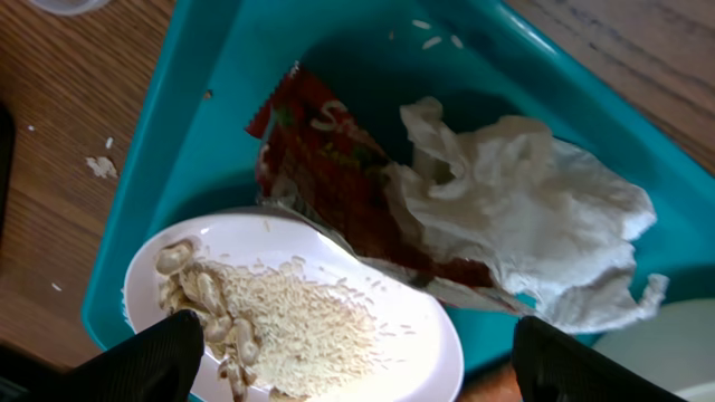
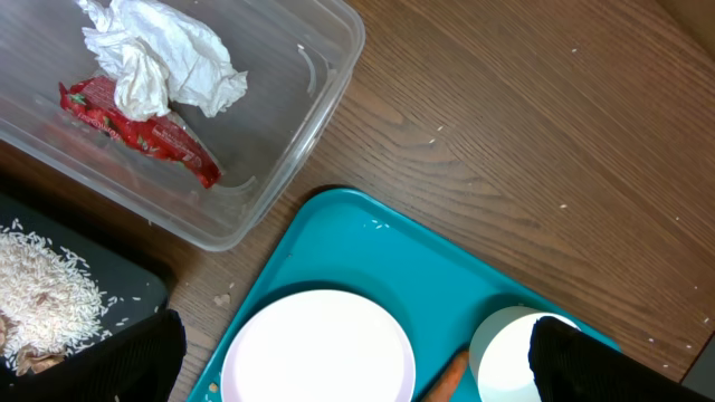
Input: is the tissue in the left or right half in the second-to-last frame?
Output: Right.
